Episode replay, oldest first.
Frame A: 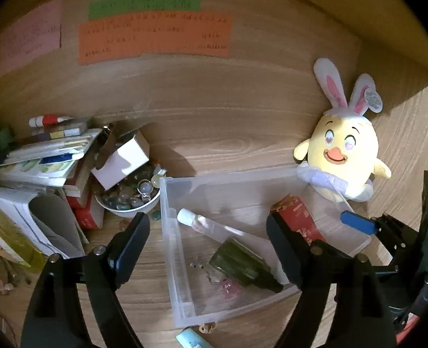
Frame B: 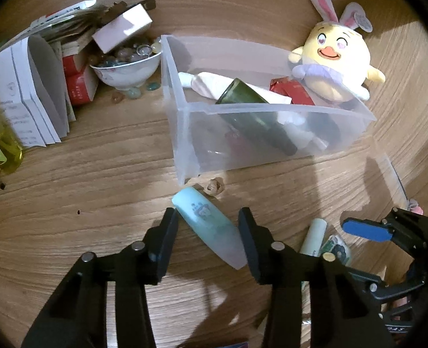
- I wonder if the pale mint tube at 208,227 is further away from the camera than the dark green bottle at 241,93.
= No
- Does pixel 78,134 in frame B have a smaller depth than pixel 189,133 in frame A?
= Yes
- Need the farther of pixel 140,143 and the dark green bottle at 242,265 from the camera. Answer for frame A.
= pixel 140,143
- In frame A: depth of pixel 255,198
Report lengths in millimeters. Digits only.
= 274
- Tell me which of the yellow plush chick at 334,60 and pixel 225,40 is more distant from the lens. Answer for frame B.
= yellow plush chick at 334,60
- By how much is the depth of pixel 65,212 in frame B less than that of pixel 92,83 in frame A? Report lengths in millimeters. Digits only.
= 62
